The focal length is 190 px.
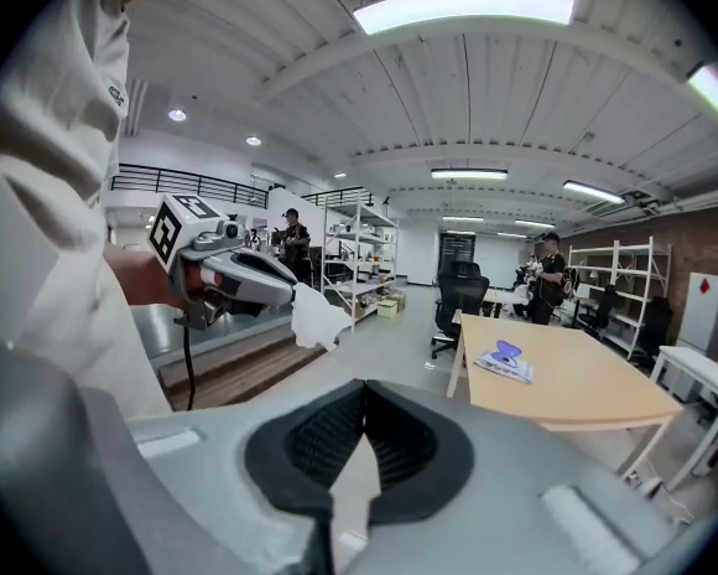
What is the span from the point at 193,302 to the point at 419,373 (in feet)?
6.735

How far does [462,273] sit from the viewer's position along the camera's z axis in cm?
174.9

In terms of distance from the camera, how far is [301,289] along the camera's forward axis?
7.71 inches

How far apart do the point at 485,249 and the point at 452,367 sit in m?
5.632

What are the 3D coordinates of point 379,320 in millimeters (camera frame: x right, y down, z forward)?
(375, 607, 3389)

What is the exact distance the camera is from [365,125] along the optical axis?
83.28 inches

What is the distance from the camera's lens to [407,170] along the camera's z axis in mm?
3470

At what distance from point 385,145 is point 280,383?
3.562 m

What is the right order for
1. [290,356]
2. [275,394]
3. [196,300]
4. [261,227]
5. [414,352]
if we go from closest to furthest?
[196,300]
[275,394]
[290,356]
[414,352]
[261,227]

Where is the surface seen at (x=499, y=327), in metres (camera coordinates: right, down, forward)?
(0.896, 0.259, 1.003)

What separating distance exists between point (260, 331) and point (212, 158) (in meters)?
7.379

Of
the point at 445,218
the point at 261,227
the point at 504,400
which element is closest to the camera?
the point at 504,400

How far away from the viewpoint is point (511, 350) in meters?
0.626

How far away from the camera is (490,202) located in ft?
14.224

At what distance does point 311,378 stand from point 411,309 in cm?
305.4

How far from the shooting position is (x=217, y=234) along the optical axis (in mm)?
197

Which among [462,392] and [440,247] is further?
[440,247]

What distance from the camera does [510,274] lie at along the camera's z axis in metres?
5.440

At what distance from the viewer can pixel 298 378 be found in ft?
5.444

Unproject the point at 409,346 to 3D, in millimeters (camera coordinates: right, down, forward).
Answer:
(684, 809, 2440)

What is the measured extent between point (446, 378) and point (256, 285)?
2.077 m

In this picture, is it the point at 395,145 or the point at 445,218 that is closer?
the point at 395,145
